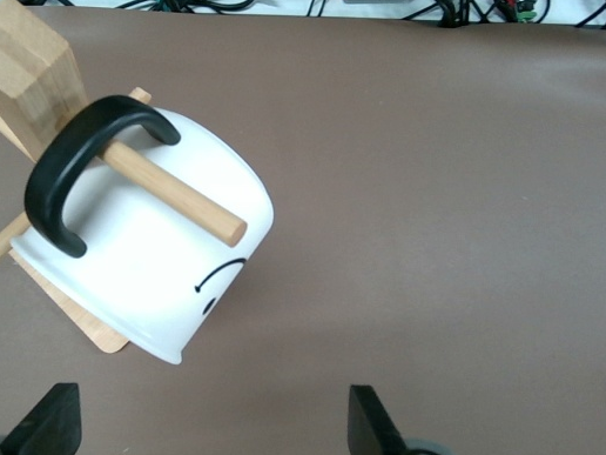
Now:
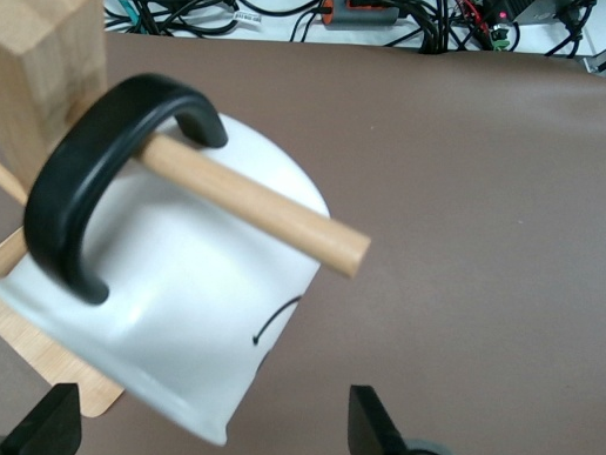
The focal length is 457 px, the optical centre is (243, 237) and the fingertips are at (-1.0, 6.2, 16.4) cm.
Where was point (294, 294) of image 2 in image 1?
[235, 256]
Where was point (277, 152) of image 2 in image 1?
[223, 147]
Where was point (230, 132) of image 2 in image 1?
[183, 132]
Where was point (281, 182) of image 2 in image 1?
[221, 171]
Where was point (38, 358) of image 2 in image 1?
[65, 301]
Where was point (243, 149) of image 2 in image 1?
[194, 145]
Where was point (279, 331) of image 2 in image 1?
[225, 285]
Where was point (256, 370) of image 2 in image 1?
[203, 313]
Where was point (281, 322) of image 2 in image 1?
[225, 278]
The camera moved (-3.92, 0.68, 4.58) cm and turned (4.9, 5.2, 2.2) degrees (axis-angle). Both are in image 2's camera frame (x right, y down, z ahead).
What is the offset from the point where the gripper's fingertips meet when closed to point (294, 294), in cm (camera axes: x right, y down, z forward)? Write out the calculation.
In image 1: (235, 256)
Lens distortion: small
Without the rotation = (235, 256) rotated by (-4.9, -5.2, -2.2) degrees = (195, 297)
Parallax in x = 195 - 294 = -99 px
Pixels from centre = 195 - 243 = -48 px
Depth = (focal length * move right - pixels from centre * move ahead) / parallax = (457 * (-3.92) - (-48) * 4.58) / (-99) = (-1791.44 - (-219.84)) / (-99) = -1571.6 / (-99) = 15.9 cm
Right of the camera = (x - centre x) * depth / focal length = (294 - 243) * 15.9 / 457 = 1.8 cm
Down from the camera = (y - centre y) * depth / focal length = (294 - 237) * 15.9 / 457 = 2.0 cm
Offset = (right, down, depth) - fingertips = (1.8, 2.0, 15.9) - (-1.0, 6.2, 16.4) = (2.8, -4.2, -0.5) cm
Between the fingers? no
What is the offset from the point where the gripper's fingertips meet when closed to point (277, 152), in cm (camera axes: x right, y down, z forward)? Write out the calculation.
In image 1: (223, 147)
Lens distortion: small
Without the rotation = (223, 147) rotated by (-4.9, -5.2, -2.2) degrees = (179, 188)
Parallax in x = 179 - 277 = -98 px
Pixels from centre = 179 - 243 = -64 px
Depth = (focal length * move right - pixels from centre * move ahead) / parallax = (457 * (-3.92) - (-64) * 4.58) / (-98) = (-1791.44 - (-293.12)) / (-98) = -1498.32 / (-98) = 15.3 cm
Right of the camera = (x - centre x) * depth / focal length = (277 - 243) * 15.3 / 457 = 1.1 cm
Down from the camera = (y - centre y) * depth / focal length = (152 - 237) * 15.3 / 457 = -2.8 cm
Offset = (right, down, depth) - fingertips = (1.1, -2.8, 15.3) - (-1.0, 6.2, 16.4) = (2.1, -9.0, -1.1) cm
Between the fingers? no
